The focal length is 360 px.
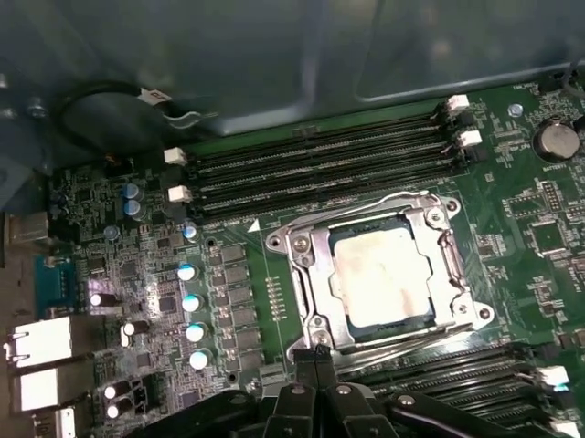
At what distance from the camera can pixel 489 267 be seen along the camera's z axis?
18.3 cm

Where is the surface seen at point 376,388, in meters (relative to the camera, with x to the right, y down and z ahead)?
(0.040, 0.077, 0.168)

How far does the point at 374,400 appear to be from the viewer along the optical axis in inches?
4.27

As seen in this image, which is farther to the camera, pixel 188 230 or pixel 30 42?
pixel 188 230

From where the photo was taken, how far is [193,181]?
18.2cm

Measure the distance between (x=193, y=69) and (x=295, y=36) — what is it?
4.4cm

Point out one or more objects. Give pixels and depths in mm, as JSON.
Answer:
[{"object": "green motherboard", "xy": [120, 265], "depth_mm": 183}, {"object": "socket", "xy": [315, 275], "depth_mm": 176}, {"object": "cpu", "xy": [379, 275], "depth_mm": 174}]

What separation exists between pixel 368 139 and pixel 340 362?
0.382 feet

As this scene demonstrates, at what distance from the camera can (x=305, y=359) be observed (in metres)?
0.140

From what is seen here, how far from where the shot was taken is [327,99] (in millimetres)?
187

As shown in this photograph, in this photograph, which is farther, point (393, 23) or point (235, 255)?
point (235, 255)

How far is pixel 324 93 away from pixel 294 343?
12.4 cm

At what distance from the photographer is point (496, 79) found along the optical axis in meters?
0.199

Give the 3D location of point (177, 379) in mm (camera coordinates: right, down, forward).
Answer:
(-54, 74, 171)

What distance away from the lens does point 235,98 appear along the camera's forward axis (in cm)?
17.4

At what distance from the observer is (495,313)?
178 mm

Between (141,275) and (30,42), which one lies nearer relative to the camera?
(30,42)

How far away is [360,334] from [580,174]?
0.148 meters
